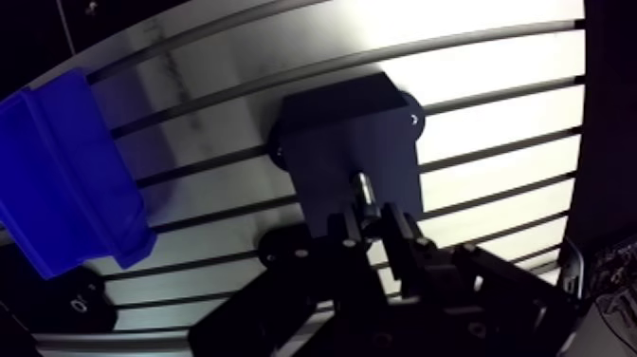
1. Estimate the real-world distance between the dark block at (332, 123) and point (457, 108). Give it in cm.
12.7 cm
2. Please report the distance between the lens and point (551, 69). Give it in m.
0.238 m
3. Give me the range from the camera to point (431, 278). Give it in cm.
10.6 cm
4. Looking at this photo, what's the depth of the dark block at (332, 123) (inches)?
7.6 in
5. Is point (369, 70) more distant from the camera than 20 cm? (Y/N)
Y
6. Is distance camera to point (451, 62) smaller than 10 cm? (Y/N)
N
